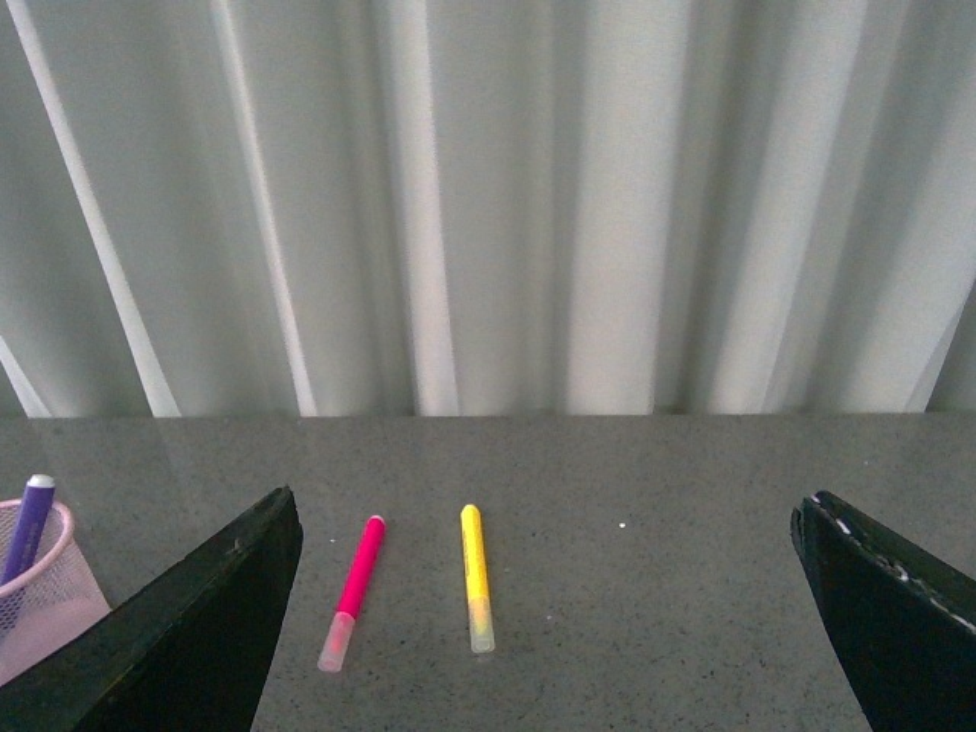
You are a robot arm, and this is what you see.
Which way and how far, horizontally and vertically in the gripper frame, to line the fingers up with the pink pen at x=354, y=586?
left: 10.6 cm, down: 28.3 cm
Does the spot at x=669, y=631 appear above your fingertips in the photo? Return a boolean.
false
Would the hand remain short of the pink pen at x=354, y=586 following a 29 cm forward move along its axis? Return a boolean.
false
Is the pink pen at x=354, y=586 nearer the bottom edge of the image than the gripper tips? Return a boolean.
true
